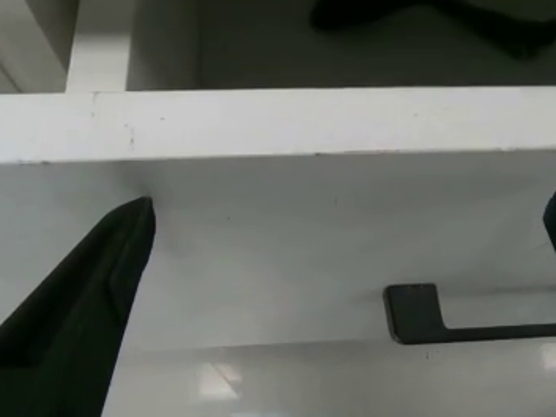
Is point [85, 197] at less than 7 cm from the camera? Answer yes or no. no
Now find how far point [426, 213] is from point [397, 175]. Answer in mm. roughly 21 mm
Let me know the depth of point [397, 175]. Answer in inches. About 4.8 in from the camera.
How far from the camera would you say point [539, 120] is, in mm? Approximately 116 mm.
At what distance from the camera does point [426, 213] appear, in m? 0.136 m, roughly.
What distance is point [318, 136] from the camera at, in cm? Its depth is about 11.6 cm.
